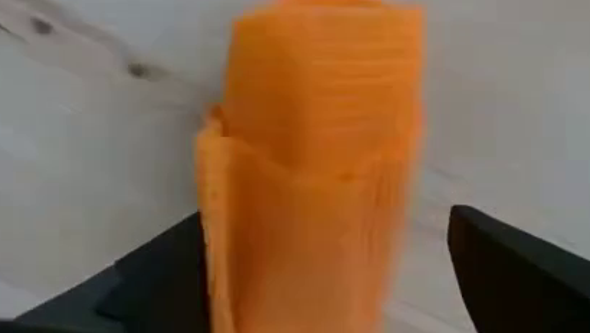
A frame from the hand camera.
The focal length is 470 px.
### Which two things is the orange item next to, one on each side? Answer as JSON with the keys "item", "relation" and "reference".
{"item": "orange item", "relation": "next to", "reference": "two dark gripper fingers"}

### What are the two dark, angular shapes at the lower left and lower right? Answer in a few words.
the gripper's fingers

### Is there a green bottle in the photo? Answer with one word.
No

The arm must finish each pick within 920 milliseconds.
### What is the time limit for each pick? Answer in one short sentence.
The time limit for each pick is 920 milliseconds.

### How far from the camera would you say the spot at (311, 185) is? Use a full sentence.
Seen from the camera, the spot at (311, 185) lies at a depth of 9.2 centimeters.

